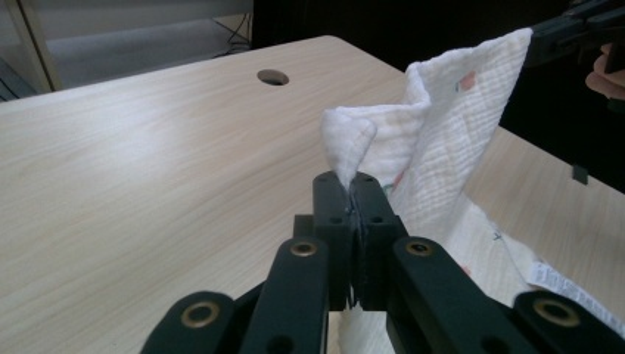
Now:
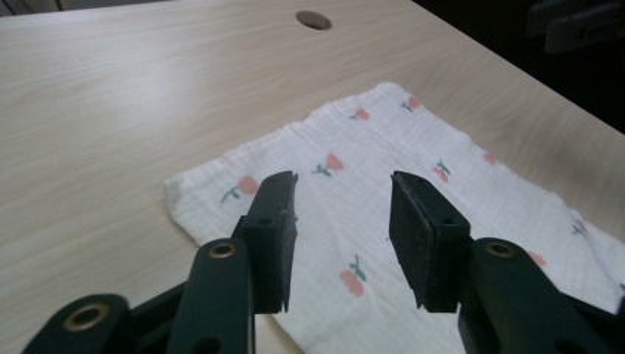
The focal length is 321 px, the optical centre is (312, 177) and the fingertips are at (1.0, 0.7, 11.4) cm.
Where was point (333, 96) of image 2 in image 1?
[288, 144]
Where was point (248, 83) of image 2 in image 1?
[214, 139]
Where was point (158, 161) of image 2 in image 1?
[138, 213]
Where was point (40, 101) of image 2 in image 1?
[38, 171]
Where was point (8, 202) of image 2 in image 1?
[14, 257]
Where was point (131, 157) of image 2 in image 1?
[116, 211]
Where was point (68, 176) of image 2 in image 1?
[64, 231]
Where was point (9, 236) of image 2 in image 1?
[16, 285]
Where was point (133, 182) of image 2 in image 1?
[118, 231]
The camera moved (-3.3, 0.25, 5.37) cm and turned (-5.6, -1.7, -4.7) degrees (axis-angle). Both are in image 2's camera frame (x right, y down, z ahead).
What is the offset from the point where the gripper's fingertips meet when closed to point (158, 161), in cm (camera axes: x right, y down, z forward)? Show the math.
Match in image 1: (138, 213)
Lens distortion: small
Without the rotation = (138, 213) rotated by (5.6, 1.7, 4.7) degrees = (150, 168)
Shift in x = 150 - 158 = -8 px, too small to triangulate
Depth ≈ 22.5 cm
Right of the camera = (x - centre x) × depth / focal length = (158 - 312) × 22.5 / 321 = -10.8 cm
Down from the camera = (y - centre y) × depth / focal length = (161 - 177) × 22.5 / 321 = -1.1 cm
Offset = (right, down, depth) - fingertips = (-10.8, -1.1, 22.5) - (1.0, 0.7, 11.4) = (-11.8, -1.8, 11.1) cm
Between the fingers? no
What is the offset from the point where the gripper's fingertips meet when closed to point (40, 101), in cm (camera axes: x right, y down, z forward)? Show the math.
Match in image 1: (38, 171)
Lens distortion: small, but the point shifts too little to triangulate reliably
Depth ≈ 23.2 cm
Right of the camera ≈ -19.9 cm
Down from the camera ≈ -5.6 cm
Offset = (right, down, depth) - fingertips = (-19.9, -5.6, 23.2) - (1.0, 0.7, 11.4) = (-20.9, -6.3, 11.8) cm
Between the fingers? no
